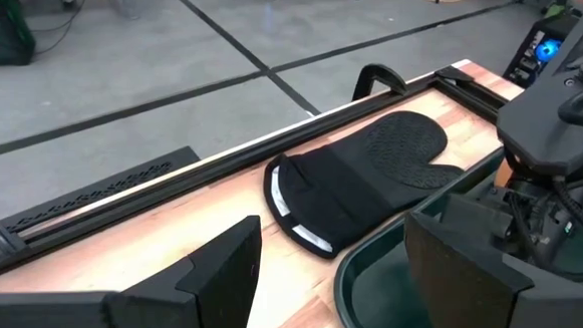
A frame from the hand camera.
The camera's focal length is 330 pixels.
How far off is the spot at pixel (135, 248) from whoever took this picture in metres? Approximately 0.36 m
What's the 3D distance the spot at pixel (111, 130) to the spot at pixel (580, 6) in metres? Approximately 2.34 m
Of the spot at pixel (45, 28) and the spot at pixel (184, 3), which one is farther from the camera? The spot at pixel (184, 3)
